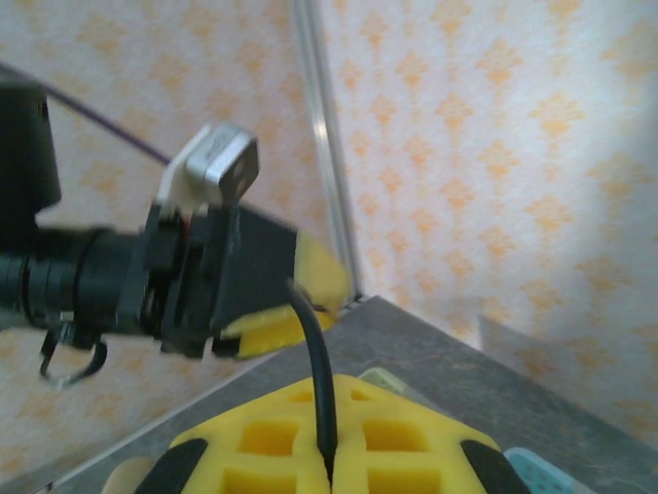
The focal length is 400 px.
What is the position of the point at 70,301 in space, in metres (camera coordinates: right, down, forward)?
(-0.123, 0.027, 0.187)

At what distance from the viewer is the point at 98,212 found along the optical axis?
603mm

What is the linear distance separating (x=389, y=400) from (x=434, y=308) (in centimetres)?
71.4

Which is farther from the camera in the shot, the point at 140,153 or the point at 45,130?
the point at 140,153

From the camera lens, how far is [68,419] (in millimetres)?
660

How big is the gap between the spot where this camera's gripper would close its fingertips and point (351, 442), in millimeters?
30

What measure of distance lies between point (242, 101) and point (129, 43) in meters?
0.185

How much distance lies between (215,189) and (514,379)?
59.3 cm

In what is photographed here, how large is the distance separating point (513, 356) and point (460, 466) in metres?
0.667

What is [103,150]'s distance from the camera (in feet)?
1.921

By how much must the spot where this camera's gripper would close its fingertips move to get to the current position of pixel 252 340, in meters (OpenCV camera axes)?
(-0.047, 0.021, 0.140)

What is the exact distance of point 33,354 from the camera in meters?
0.604

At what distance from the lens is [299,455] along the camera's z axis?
62 millimetres

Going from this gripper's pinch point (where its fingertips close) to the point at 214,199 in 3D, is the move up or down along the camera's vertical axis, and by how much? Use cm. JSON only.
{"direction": "up", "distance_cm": 6.2}

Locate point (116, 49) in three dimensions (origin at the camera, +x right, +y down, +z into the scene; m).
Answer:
(-0.305, -0.273, 0.562)

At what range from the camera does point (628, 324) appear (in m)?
0.479

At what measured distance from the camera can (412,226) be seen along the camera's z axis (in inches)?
28.51

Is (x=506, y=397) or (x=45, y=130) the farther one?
(x=506, y=397)

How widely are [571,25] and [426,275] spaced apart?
0.447 meters

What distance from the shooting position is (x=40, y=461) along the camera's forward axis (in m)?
0.653

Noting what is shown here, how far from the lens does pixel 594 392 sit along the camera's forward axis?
1.804 ft

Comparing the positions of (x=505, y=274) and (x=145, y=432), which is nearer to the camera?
(x=505, y=274)

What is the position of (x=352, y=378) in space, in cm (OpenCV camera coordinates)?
(0.4, 3.0, 8.8)

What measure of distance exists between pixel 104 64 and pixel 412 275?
1.998 ft

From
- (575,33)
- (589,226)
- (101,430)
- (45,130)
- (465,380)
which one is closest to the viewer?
(45,130)

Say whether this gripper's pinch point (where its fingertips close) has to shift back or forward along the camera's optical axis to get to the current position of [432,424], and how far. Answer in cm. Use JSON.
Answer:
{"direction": "back", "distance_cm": 2.5}

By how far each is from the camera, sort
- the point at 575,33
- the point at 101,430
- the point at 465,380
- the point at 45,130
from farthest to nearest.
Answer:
the point at 101,430
the point at 465,380
the point at 575,33
the point at 45,130
